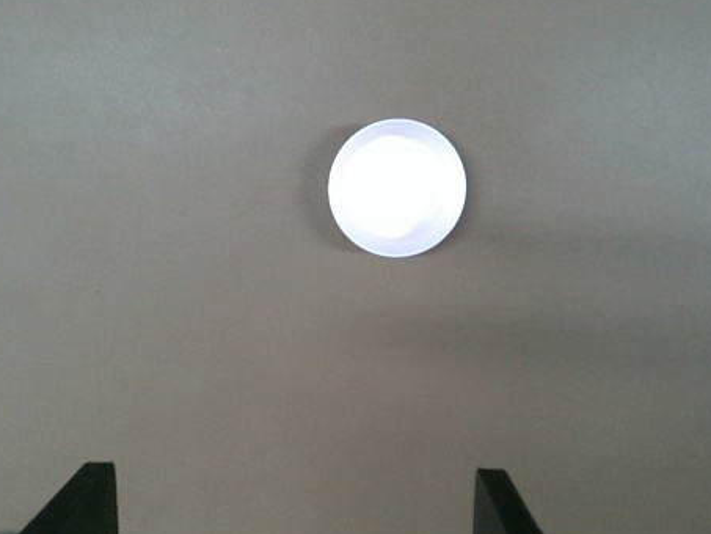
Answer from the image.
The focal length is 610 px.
What depth would a depth sensor at the camera report for the spot at pixel (499, 84)? Measure in mm. Roughly is fine. Spell it out.
Answer: Five hundred sixty millimetres
Can you tell me whether the spot at pixel (49, 256) or the spot at pixel (96, 481) is closer to the camera?
Answer: The spot at pixel (96, 481)
How far into the scene is the spot at pixel (175, 256), counting from the camera? Measure in mm. Roughly is fine. Spell it out.
Answer: Five hundred eighty-six millimetres
is the spot at pixel (266, 90) further away than 700 millimetres from cam
Answer: No
Is it more than 260 millimetres from the camera to the spot at pixel (485, 429)?
Answer: Yes
